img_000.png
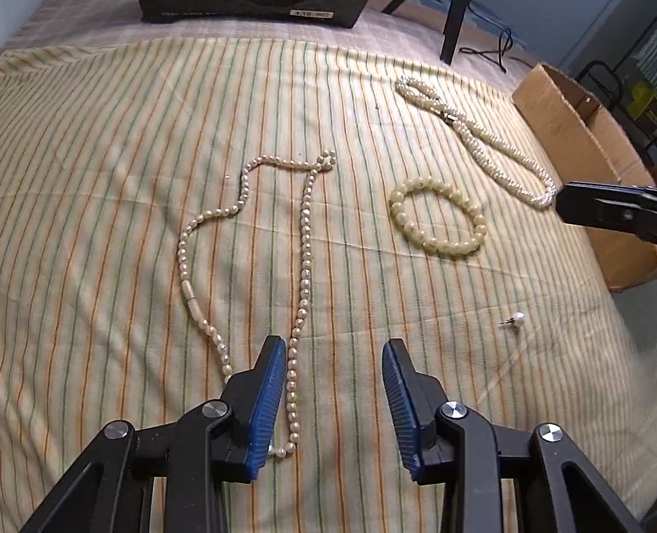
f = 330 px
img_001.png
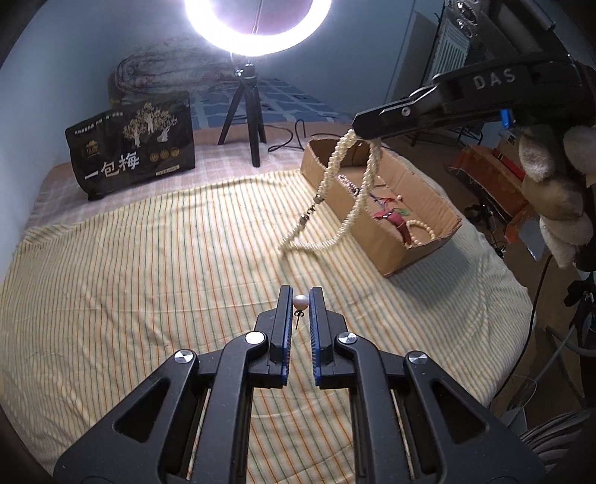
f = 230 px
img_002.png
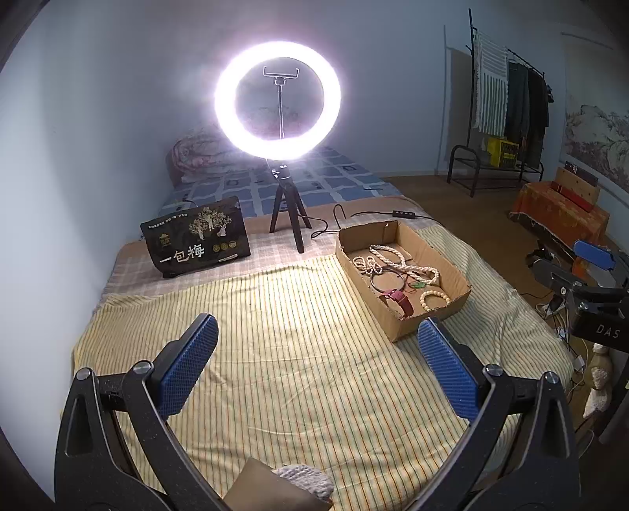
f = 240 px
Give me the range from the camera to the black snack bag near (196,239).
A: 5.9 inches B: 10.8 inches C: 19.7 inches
C
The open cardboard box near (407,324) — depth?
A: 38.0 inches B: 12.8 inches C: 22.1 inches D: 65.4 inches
B
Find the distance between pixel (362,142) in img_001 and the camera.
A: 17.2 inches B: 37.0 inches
A
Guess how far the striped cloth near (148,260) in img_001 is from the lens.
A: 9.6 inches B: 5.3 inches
A
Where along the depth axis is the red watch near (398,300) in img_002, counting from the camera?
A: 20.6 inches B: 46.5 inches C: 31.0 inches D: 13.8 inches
D
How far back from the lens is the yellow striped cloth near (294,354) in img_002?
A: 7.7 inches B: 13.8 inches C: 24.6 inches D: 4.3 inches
B
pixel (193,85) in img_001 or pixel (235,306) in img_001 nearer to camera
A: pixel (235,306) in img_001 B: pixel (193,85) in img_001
A
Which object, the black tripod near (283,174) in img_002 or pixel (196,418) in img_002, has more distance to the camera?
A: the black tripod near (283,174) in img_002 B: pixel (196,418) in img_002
A
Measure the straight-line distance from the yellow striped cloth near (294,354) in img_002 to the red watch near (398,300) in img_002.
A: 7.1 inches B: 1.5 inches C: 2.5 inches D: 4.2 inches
A
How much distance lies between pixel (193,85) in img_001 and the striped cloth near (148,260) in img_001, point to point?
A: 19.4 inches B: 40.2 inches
B
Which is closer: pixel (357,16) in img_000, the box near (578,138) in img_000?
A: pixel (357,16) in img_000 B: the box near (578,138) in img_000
B
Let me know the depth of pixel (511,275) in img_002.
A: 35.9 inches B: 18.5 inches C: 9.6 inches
A
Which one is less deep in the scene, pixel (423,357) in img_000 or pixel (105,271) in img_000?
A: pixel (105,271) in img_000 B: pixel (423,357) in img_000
A
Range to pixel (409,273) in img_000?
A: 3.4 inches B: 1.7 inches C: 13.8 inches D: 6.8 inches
D
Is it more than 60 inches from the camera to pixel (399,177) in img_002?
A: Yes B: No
A
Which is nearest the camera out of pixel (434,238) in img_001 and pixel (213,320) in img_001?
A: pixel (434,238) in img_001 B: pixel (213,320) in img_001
B
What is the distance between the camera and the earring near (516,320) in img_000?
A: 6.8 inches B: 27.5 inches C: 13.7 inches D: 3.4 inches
A
